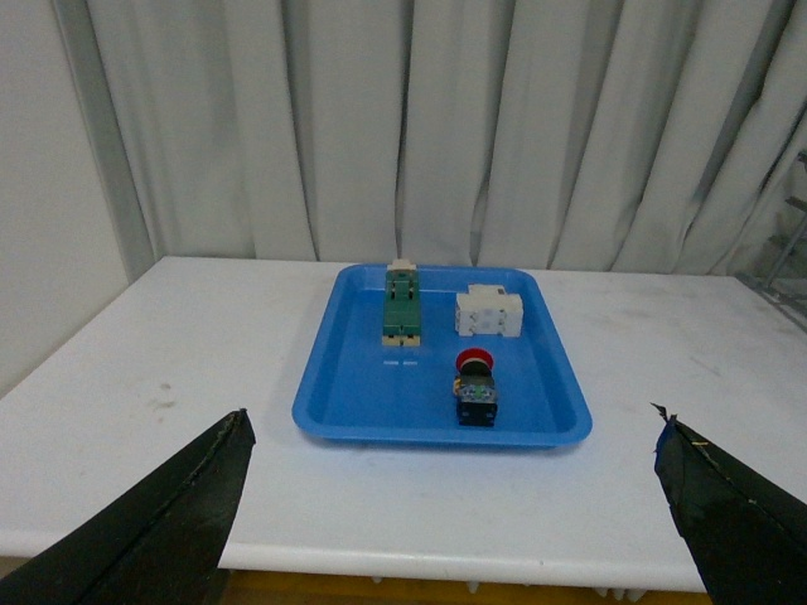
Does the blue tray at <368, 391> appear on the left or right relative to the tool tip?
Left.
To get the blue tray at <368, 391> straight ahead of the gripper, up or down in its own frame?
Down.
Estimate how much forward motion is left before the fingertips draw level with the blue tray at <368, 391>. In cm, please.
32.0 cm.
